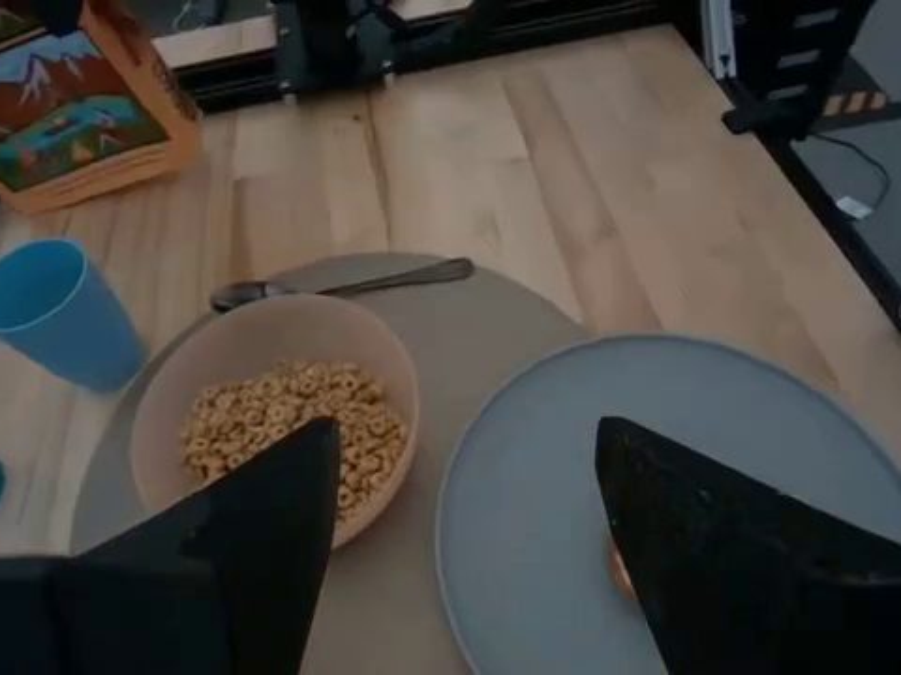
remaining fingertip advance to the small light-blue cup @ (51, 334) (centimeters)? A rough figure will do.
about 27 centimeters
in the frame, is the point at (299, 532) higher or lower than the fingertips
lower
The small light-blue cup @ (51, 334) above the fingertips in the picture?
yes
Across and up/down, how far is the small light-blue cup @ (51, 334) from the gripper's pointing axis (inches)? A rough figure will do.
10 inches to the left, 3 inches down
